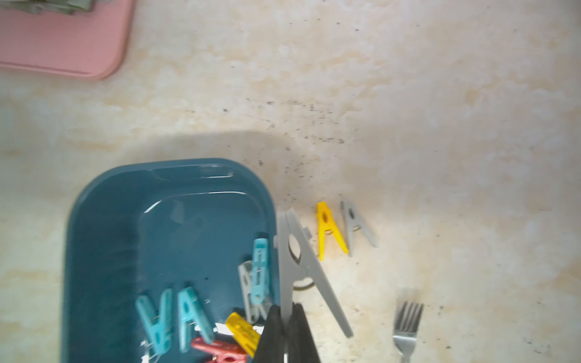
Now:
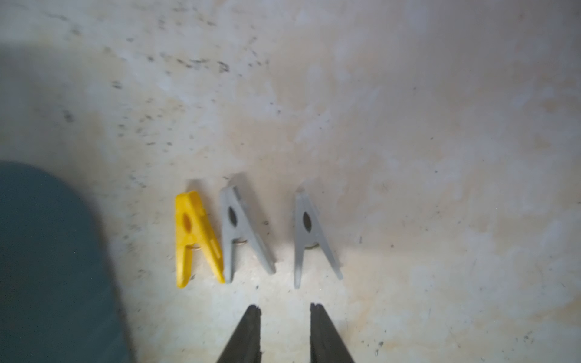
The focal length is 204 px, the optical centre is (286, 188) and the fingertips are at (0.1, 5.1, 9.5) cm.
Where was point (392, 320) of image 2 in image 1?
[446, 289]
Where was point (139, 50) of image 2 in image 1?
[301, 134]
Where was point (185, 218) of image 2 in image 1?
[323, 214]
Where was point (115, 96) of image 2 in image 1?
[286, 153]
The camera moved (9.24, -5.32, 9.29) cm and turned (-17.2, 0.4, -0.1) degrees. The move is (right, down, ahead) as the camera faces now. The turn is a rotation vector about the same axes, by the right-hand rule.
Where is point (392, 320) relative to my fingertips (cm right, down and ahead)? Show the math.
Same point in image 1: (446, 289)
Lens distortion: small
Corrected for the turn = (446, 289) rotated by (17.2, -0.4, 0.1) degrees = (429, 221)
Shift in y = 221 - 320 = -99 px
Pixels from centre = 221 - 188 = 33 px
Depth = (focal length * move down - pixels from centre * move ahead) / shift = (204 * (-5.32) - 33 * 9.29) / (-99) = (-1085.28 - 306.57) / (-99) = -1391.85 / (-99) = 14.1 cm
Right of the camera ~ 7.3 cm
Down from the camera ~ 8.5 cm
Offset = (right, down, depth) - fingertips = (7.3, 8.5, 14.1) - (0.1, 5.1, 9.5) = (7.2, 3.4, 4.6) cm
If I closed now, would that point be between the fingertips? no
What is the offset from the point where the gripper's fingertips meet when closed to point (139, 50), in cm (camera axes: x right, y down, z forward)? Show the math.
Same point in image 1: (301, 134)
Lens distortion: small
Corrected for the turn = (301, 134) rotated by (17.2, -0.4, 0.1) degrees = (302, 60)
Shift in x = 302 - 139 = 163 px
Pixels from centre = 302 - 286 = 16 px
Depth = (focal length * move right - pixels from centre * move ahead) / shift = (204 * 9.24 - 16 * 9.29) / 163 = (1884.96 - 148.64) / 163 = 1736.32 / 163 = 10.7 cm
Right of the camera ~ -7.7 cm
Down from the camera ~ -6.8 cm
Offset = (right, down, depth) - fingertips = (-7.7, -6.8, 10.7) - (0.1, 5.1, 9.5) = (-7.8, -11.9, 1.2) cm
If I closed now, would that point be between the fingertips? no
